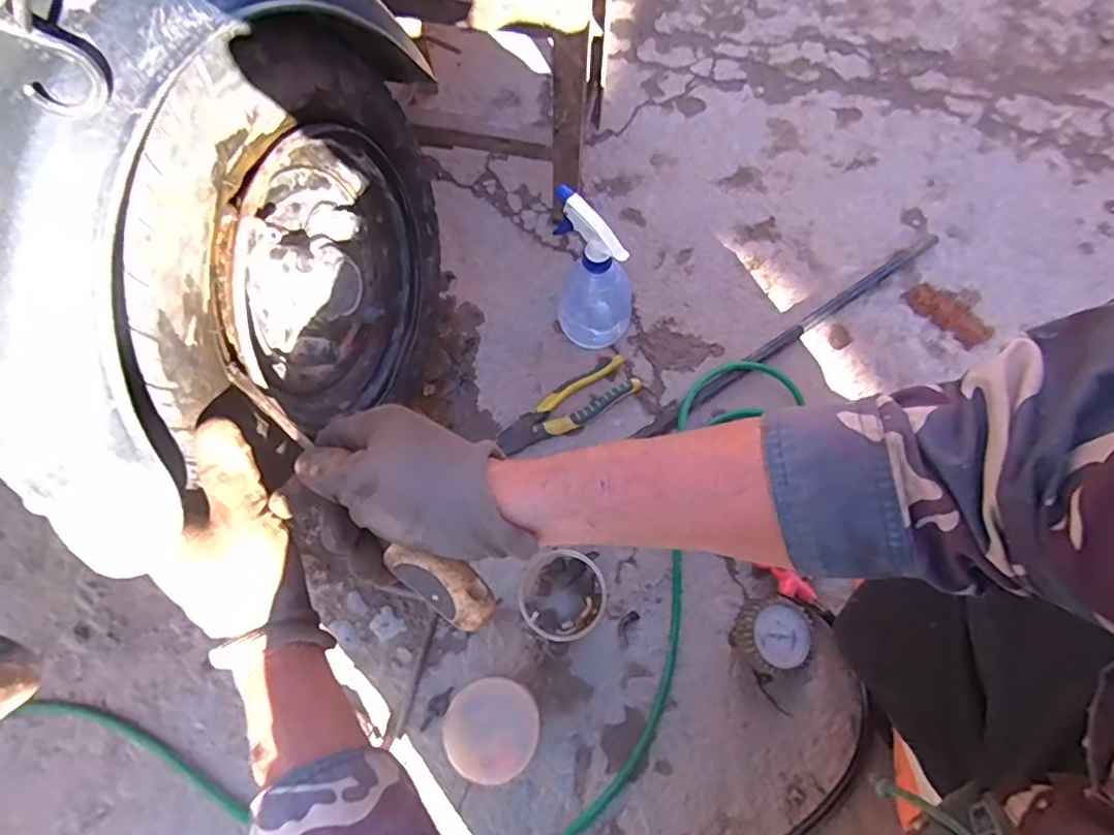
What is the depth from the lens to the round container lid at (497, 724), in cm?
53.5
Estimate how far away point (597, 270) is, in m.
0.608
